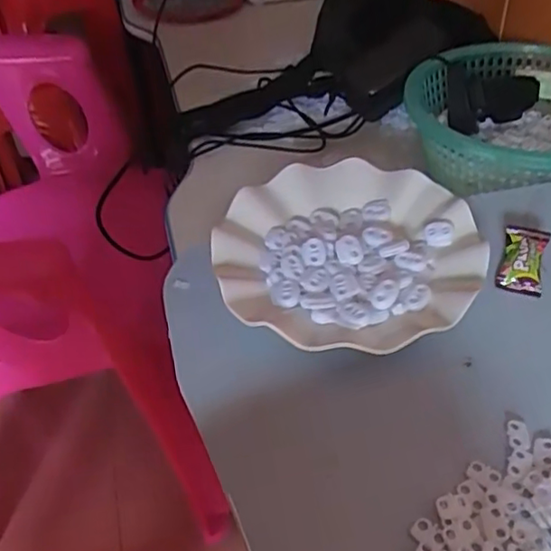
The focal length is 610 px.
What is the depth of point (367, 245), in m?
0.402
